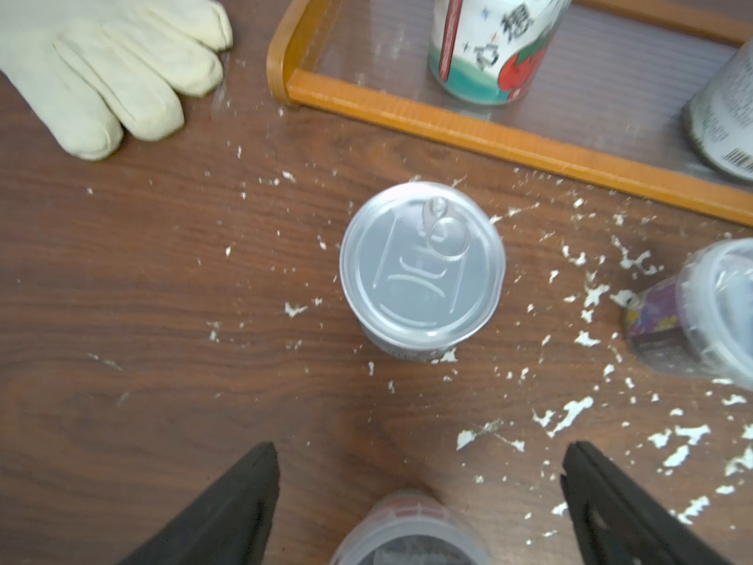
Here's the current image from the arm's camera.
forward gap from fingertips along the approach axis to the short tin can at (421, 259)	0.072 m.
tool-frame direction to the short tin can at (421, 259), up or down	Up.
